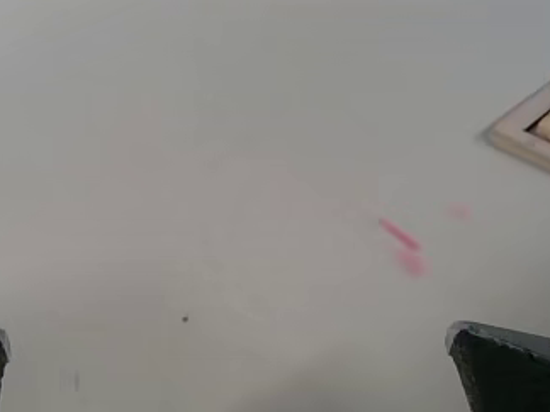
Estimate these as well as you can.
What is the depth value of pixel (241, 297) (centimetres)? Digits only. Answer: 15.7
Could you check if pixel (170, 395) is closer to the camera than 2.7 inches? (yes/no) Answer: no
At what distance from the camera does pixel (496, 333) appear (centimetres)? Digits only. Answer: 9.9
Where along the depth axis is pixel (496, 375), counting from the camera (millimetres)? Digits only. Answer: 94
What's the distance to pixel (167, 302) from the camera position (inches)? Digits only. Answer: 6.0
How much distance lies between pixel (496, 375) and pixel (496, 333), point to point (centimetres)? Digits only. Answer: 0.7
